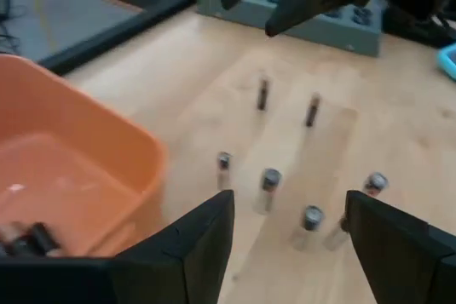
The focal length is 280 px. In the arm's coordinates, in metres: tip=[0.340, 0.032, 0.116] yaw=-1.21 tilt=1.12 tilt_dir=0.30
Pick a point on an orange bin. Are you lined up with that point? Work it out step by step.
Orange bin: pixel (78, 163)
Going straight down, the gripper lands at: (259, 299)
Gap right in the image ≈ -0.170 m
Gap up in the image ≈ 0.108 m
Image right, in the arm's axes = (cos(yaw), sin(yaw)) = (cos(-1.21), sin(-1.21)) = (0.353, -0.936)
Image up, in the arm's axes = (-sin(yaw), cos(yaw)) = (0.936, 0.353)
Move = gap right × image right + gap up × image up = -0.170 × (0.353, -0.936) + 0.108 × (0.936, 0.353) = (0.041, 0.197) m
Target = tip + move = (0.340, 0.032) + (0.041, 0.197) = (0.381, 0.229) m
Length of the move = √(0.041² + 0.197²) = 0.201 m
Lined up (within 0.02 m)? 0.201 ≥ 0.02, so no
